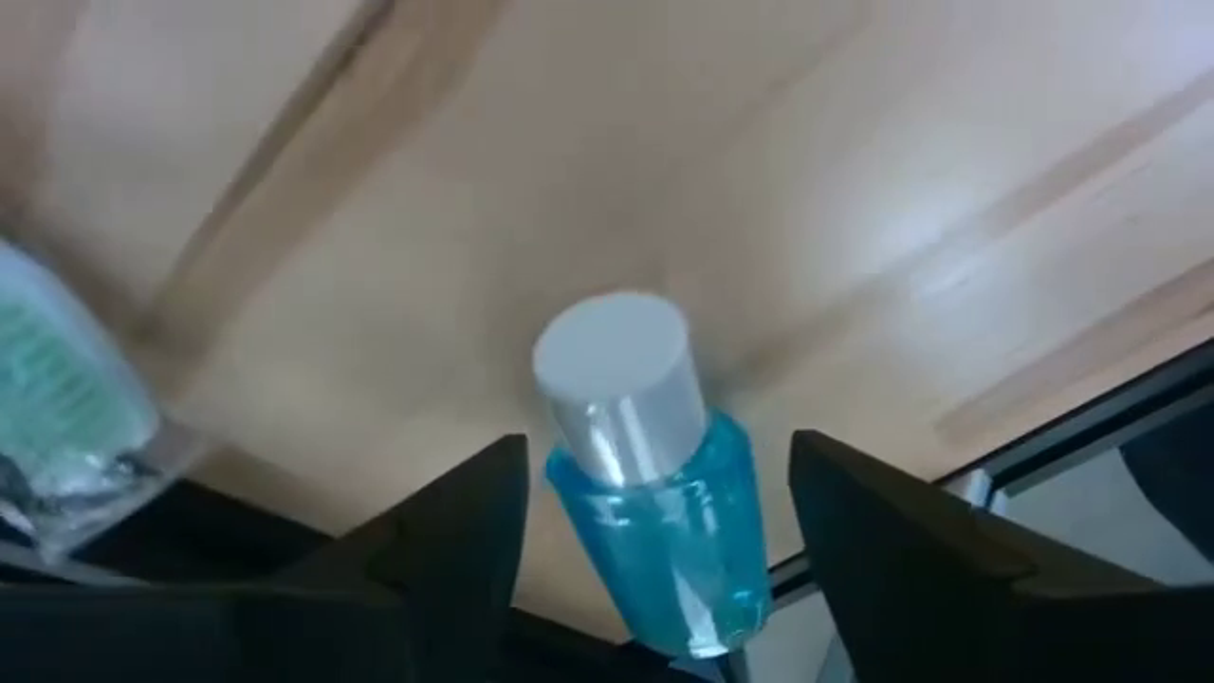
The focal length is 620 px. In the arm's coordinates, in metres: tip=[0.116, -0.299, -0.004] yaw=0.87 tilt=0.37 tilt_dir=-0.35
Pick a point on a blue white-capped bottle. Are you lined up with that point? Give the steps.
Blue white-capped bottle: at (647, 469)
Where the gripper would land: (667, 454)
Offset right in the picture ~ -0.006 m
Offset up in the picture ~ 0.013 m (as if seen from straight overhead; perspective puts the point's pixel below the landing spot)
Picture right, in the arm's axes = (cos(yaw), sin(yaw)) = (cos(0.87), sin(0.87)) = (0.645, 0.764)
Picture up, in the arm's axes = (-sin(yaw), cos(yaw)) = (-0.764, 0.645)
Move = offset right * picture right + offset up * picture up = -0.006 * (0.645, 0.764) + 0.013 * (-0.764, 0.645) = (-0.014, 0.004) m
New position = tip + move = (0.116, -0.299) + (-0.014, 0.004) = (0.102, -0.295) m
Distance to move = sqrt((-0.014)**2 + 0.004**2) = 0.015 m
Lined up (within 0.02 m)? 0.015 < 0.02, so yes
